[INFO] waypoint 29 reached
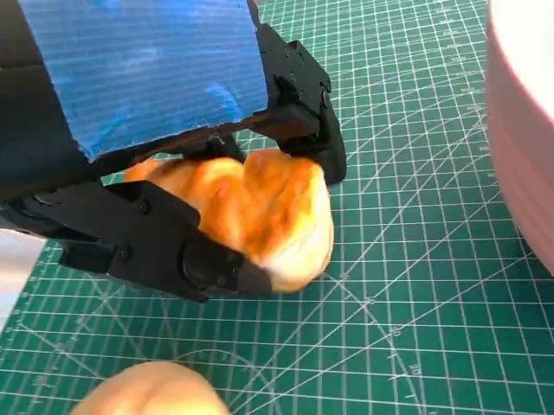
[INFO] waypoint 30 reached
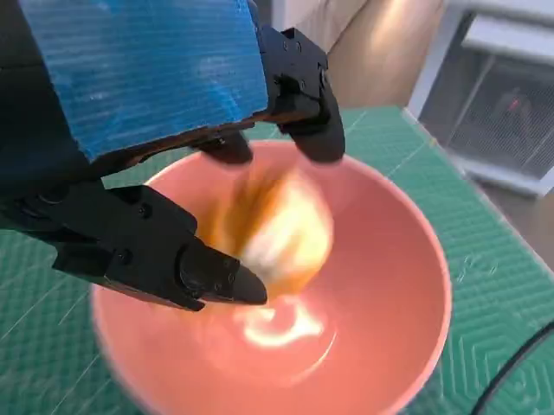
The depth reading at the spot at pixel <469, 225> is 35.2 cm.
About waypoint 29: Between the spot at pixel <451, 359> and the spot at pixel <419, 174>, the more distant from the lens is the spot at pixel <419, 174>.
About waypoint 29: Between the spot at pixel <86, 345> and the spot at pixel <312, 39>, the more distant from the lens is the spot at pixel <312, 39>.
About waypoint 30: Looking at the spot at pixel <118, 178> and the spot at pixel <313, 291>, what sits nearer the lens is the spot at pixel <313, 291>.
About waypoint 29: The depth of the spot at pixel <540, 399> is 11.9 cm.
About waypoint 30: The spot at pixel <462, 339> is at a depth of 26.9 cm.
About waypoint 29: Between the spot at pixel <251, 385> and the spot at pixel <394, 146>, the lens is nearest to the spot at pixel <251, 385>.
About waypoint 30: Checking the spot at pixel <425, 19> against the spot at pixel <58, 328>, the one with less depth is the spot at pixel <58, 328>.
